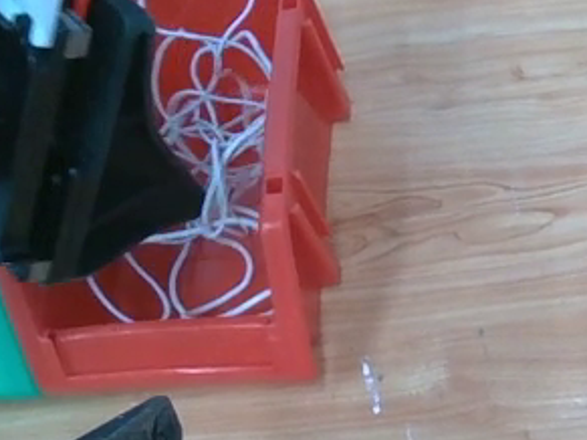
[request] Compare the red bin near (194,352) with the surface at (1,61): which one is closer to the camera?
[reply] the surface at (1,61)
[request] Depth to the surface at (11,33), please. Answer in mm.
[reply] 259mm
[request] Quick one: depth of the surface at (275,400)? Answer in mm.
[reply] 369mm
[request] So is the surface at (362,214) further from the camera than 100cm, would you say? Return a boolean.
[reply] false
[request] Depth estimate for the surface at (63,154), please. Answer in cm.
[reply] 28.5cm
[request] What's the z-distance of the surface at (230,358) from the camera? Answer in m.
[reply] 0.348m
